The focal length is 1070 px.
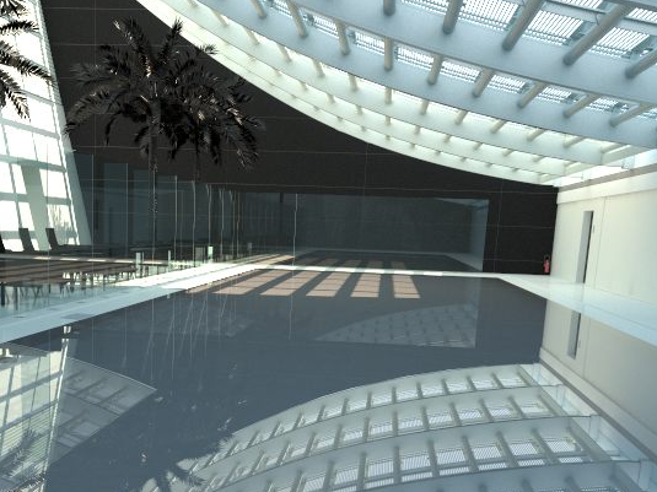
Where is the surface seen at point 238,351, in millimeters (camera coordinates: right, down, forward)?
(-1092, 1258, 13326)

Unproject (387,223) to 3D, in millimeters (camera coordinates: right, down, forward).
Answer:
(2170, -747, 41875)

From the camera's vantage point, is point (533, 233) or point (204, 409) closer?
point (204, 409)

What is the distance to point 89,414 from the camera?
845 centimetres

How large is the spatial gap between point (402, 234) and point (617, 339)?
24.7m

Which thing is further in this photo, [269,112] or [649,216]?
[269,112]

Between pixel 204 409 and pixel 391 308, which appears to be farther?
pixel 391 308

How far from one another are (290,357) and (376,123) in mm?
24239

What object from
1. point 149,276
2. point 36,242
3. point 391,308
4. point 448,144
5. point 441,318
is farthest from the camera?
point 448,144

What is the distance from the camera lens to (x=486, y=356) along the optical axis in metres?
14.0

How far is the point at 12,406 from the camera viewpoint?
28.3ft

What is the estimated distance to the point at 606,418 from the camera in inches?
373

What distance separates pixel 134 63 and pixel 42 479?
1037 inches

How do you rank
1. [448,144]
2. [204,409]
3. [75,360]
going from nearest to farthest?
[204,409]
[75,360]
[448,144]

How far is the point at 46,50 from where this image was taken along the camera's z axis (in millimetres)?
42997

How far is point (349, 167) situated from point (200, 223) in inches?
428

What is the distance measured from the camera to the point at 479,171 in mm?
42437

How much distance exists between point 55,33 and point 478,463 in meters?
39.4

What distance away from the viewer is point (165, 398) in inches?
372

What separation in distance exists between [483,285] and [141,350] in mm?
21779

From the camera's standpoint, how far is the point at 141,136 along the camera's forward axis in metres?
40.9

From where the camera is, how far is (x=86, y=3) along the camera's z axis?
43.7m

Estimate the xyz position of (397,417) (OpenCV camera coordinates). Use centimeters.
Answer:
(59, 140, 900)
